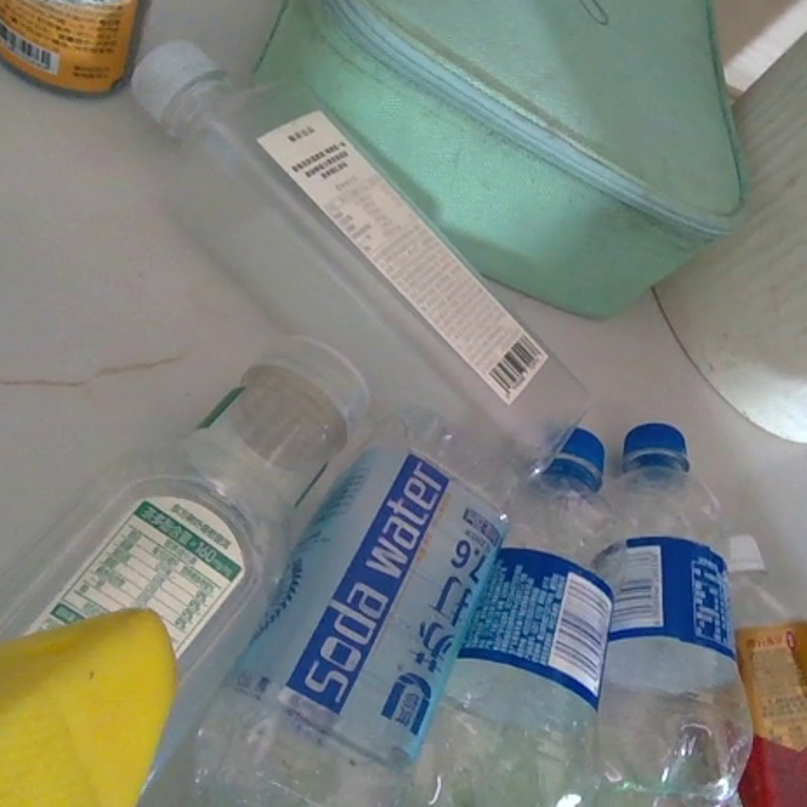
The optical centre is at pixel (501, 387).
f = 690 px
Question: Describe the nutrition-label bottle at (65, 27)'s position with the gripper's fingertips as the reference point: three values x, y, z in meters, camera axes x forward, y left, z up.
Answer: (0.137, 0.150, 0.158)

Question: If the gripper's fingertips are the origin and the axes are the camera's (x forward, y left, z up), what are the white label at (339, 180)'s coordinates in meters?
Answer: (0.147, 0.059, 0.108)

